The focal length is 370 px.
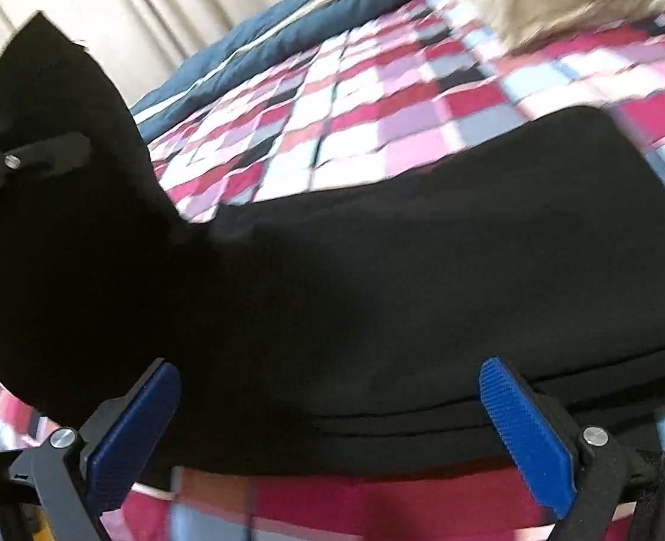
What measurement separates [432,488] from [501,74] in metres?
0.367

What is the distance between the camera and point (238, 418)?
0.601 ft

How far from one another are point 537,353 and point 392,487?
8.3 cm

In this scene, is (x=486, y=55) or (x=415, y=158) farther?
(x=486, y=55)

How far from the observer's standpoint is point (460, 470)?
0.130m

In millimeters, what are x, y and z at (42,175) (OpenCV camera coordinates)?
(-134, -42, 127)

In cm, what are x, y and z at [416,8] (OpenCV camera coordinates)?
(18.5, -56.5, 63.8)

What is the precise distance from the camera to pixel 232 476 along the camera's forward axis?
0.179m

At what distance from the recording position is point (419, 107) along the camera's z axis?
0.343 m

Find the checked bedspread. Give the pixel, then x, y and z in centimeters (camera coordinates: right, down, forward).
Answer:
[390,119], at (6.0, -15.5, 35.4)

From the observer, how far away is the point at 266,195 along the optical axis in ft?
1.191

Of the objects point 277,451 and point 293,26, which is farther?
point 293,26

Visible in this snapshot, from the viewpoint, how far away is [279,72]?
0.727 meters

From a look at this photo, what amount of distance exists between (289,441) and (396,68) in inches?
18.68

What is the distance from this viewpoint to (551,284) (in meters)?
0.144

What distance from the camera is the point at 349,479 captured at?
0.151m

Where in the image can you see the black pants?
[450,263]

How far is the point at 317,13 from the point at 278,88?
0.974ft
